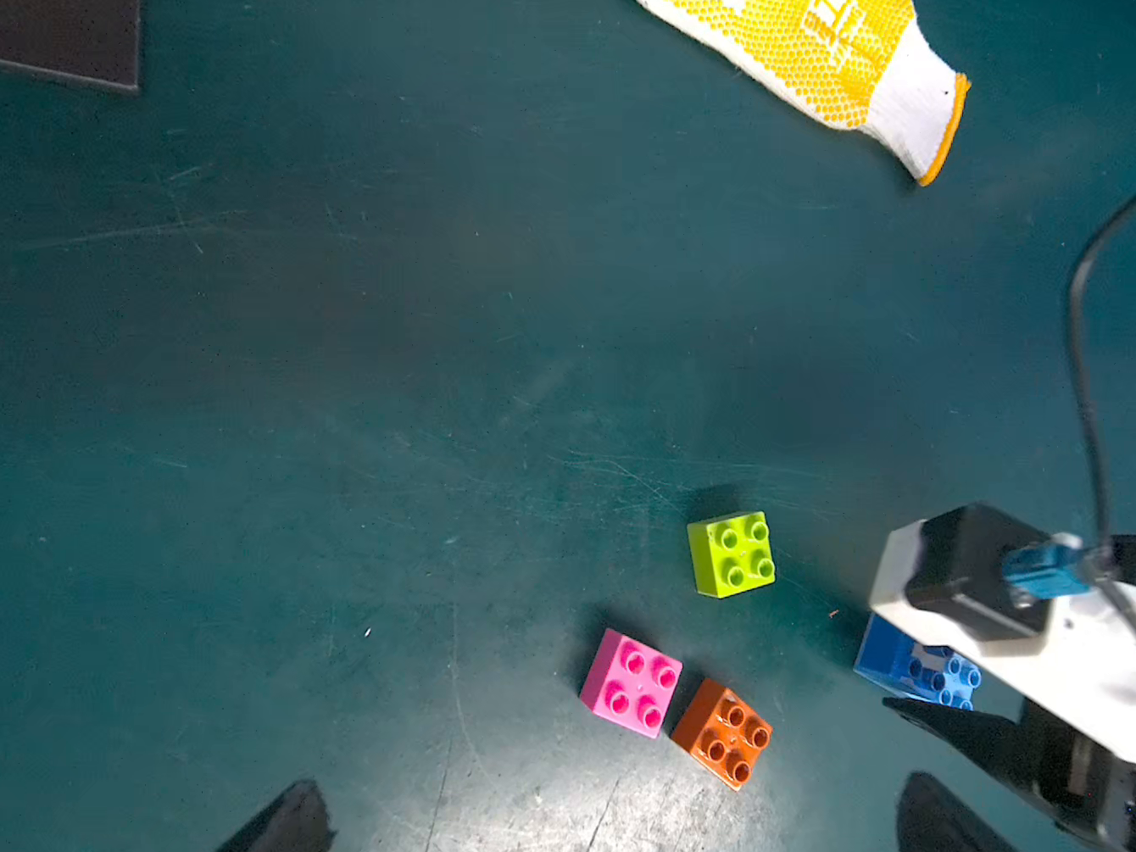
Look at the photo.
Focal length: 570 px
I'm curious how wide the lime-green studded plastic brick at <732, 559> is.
3.6 cm
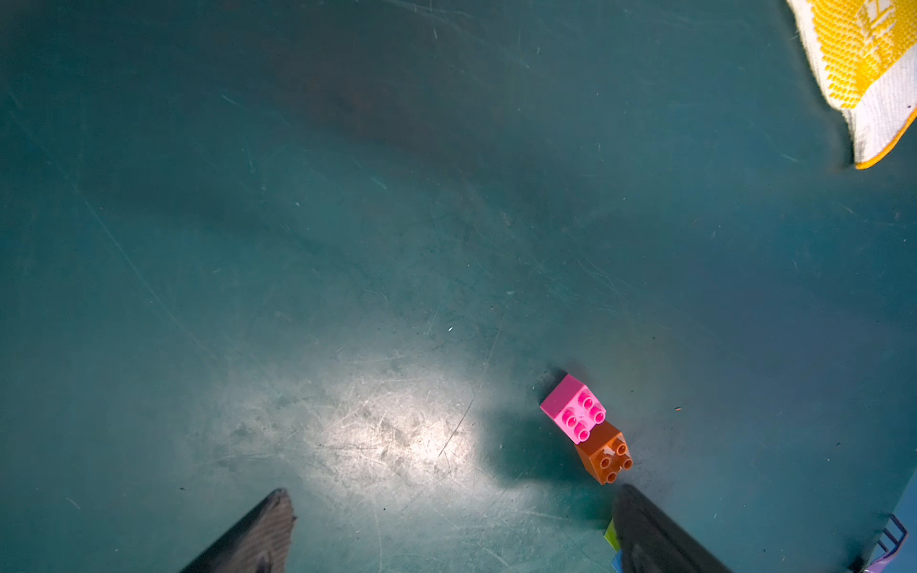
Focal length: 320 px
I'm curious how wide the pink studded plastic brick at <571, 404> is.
3.7 cm
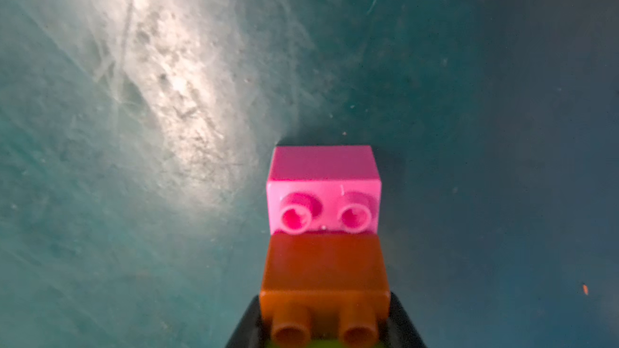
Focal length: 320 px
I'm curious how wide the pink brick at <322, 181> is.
3.0 cm
